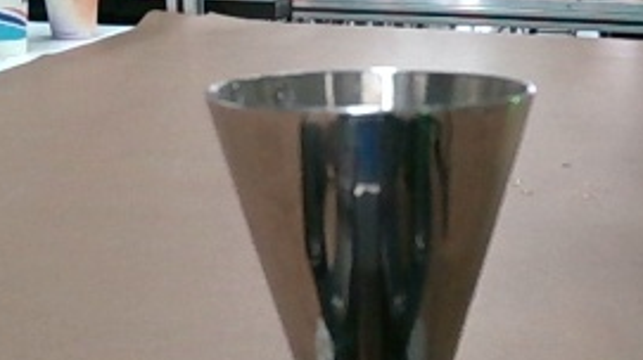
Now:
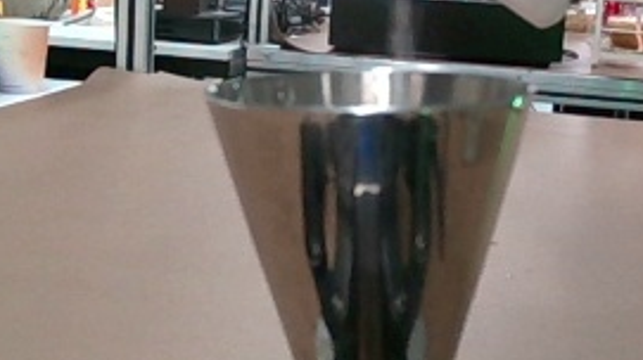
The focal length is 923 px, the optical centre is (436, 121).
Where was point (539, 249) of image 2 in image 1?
[614, 170]
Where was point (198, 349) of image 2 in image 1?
hidden
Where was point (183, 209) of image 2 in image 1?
hidden
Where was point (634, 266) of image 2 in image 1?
out of view
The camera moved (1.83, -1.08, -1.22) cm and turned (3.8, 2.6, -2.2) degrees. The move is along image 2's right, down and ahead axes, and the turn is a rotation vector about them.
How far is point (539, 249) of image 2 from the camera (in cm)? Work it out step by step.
In image 1: (614, 170)
Lens distortion: small
Corrected for the turn = (614, 170) rotated by (-3.8, -2.6, 2.2) degrees = (569, 237)
Shift in x = 569 - 539 = 30 px
Pixels from centre = 569 - 436 = 133 px
Depth = (focal length · move right - pixels from centre · move ahead) / shift = (923 · 1.83 - 133 · (-1.22)) / 30 = (1689.09 - (-162.26)) / 30 = 1851.35 / 30 = 61.7 cm
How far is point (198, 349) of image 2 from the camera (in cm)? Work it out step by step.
In image 1: hidden, so can't triangulate
Depth by eye ≈ 41.8 cm
